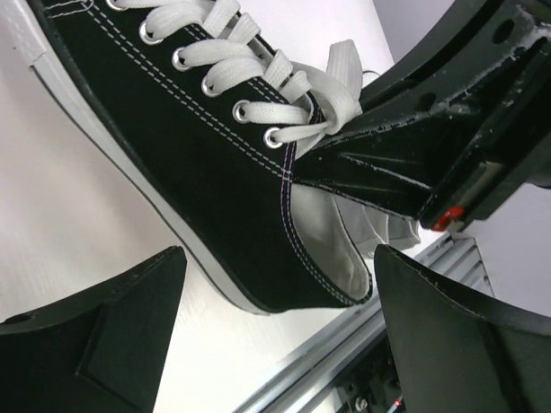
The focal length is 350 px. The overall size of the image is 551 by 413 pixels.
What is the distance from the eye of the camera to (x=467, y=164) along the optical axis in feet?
0.489

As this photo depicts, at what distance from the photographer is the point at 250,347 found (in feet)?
1.010

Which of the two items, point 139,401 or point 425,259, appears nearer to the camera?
point 139,401

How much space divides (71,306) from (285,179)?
0.327 ft

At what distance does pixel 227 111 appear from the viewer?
148mm

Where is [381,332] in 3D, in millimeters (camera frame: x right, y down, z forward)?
(125, 149, 412)

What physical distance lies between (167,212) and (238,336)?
0.175 m

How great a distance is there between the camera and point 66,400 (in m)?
0.070

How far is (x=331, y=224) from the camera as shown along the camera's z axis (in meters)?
0.182

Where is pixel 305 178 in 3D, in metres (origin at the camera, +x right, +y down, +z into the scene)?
(0.015, -0.015, 0.181)

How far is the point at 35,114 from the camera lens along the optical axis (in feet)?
0.792

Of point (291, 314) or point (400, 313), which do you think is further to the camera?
point (291, 314)

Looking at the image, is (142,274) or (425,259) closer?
(142,274)

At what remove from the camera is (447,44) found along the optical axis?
14.3cm

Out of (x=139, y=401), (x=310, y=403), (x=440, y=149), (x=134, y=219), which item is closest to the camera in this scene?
(x=139, y=401)

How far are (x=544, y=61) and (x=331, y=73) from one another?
0.081m

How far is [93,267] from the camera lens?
0.802 feet

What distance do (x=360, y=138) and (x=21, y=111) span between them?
227 millimetres

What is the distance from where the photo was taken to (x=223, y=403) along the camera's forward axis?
28.2 cm

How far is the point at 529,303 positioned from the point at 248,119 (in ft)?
2.134

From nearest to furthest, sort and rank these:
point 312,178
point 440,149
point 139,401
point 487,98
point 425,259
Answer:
1. point 139,401
2. point 487,98
3. point 440,149
4. point 312,178
5. point 425,259

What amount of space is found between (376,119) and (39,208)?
219 millimetres

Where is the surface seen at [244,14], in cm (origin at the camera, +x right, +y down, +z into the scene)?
(-1.3, -8.2, 15.0)
